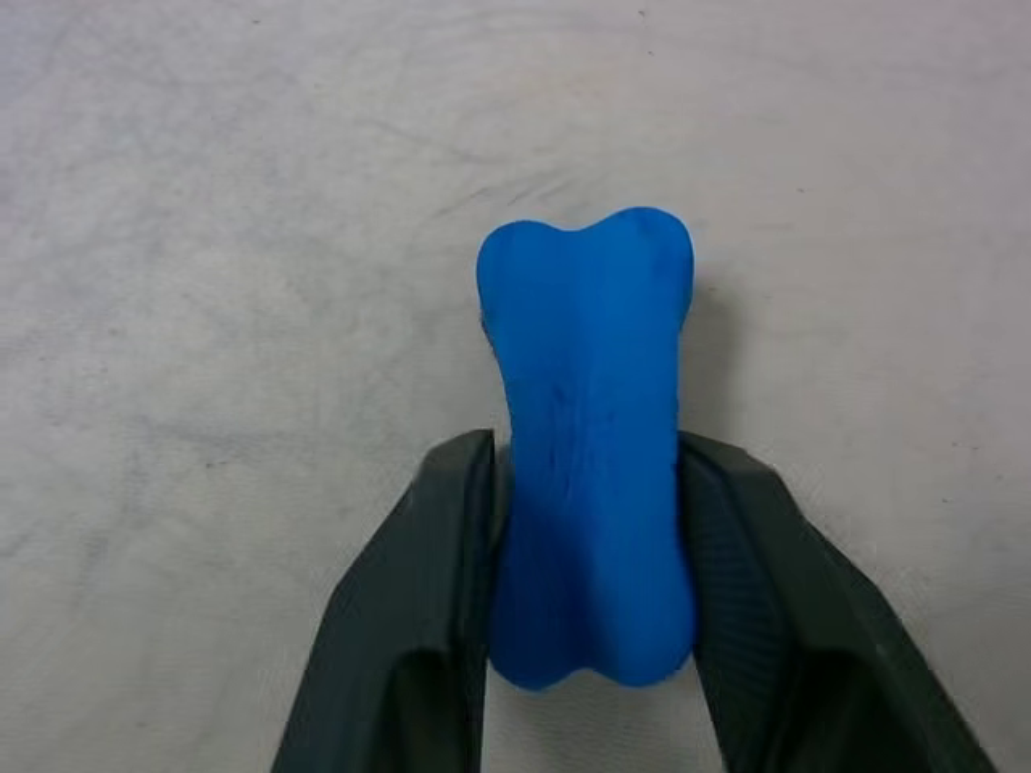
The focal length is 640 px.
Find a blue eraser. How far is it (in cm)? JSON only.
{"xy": [585, 306], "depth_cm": 9.6}
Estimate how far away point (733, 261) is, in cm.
12.2
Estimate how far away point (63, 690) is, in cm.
9.9
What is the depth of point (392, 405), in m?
0.115
